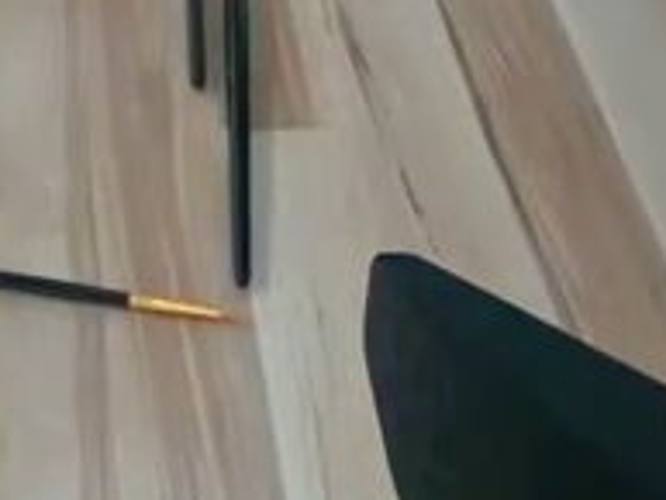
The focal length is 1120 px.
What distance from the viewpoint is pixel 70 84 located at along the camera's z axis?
367 mm

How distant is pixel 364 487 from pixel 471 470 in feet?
0.753

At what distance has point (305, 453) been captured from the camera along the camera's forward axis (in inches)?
12.47

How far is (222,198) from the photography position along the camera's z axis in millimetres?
356

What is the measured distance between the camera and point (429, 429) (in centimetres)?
9.6

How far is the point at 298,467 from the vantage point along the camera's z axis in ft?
1.029

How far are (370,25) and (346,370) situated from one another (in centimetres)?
13.9

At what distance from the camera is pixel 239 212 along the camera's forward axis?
350mm

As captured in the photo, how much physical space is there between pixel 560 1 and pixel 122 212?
193 millimetres

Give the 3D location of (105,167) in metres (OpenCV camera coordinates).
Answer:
(-0.072, -0.026, 0.351)

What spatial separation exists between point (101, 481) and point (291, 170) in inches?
4.77

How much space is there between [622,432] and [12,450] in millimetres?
246

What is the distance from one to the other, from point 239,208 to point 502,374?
0.270 m

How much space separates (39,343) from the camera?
0.315m

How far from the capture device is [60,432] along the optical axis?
0.302 metres

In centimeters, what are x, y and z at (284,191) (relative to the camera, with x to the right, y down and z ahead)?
(-1.6, -1.9, 36.2)

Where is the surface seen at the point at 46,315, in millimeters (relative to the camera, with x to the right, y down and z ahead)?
(-83, 20, 320)

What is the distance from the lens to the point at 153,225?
344mm
